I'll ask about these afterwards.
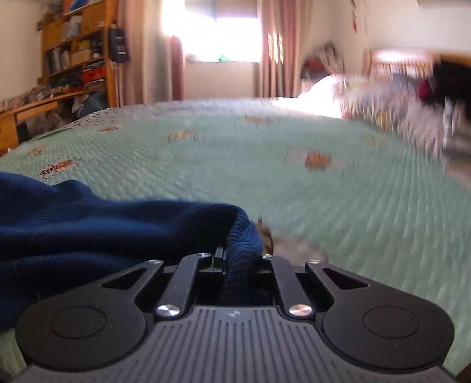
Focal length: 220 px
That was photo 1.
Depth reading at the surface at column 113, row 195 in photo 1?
12.3 inches
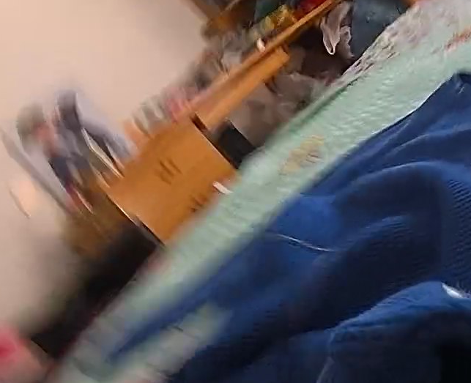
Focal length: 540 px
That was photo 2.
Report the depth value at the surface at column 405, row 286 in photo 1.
5.7 inches
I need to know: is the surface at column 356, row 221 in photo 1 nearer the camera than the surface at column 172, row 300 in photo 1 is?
no
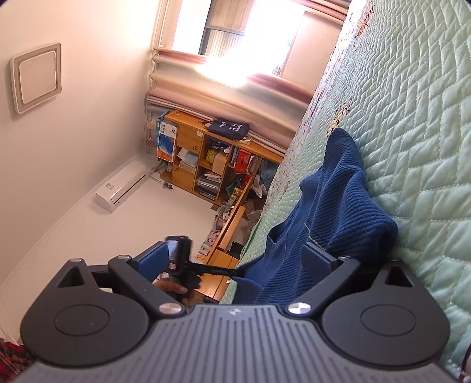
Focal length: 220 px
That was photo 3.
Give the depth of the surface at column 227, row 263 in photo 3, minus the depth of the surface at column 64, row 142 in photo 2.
-17.1 inches
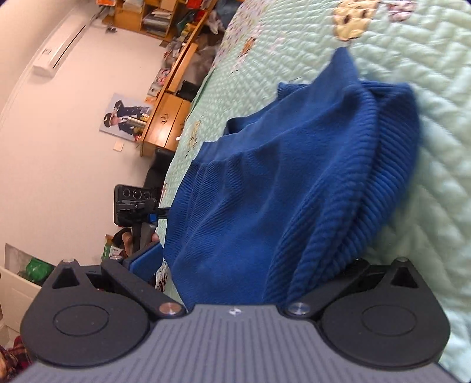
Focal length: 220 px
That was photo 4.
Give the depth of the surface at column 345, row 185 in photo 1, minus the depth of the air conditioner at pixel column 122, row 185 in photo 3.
-87.7 inches
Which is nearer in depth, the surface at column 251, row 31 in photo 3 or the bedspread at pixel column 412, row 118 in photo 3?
the bedspread at pixel column 412, row 118 in photo 3
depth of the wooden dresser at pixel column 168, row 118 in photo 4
60.0 inches
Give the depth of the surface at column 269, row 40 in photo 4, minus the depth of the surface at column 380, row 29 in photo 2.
-79.4 inches
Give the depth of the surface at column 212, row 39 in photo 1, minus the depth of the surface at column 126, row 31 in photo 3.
29.3 inches
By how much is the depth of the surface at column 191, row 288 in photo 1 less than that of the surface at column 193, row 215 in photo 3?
105.0 inches
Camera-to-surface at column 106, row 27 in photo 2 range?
99.8 inches
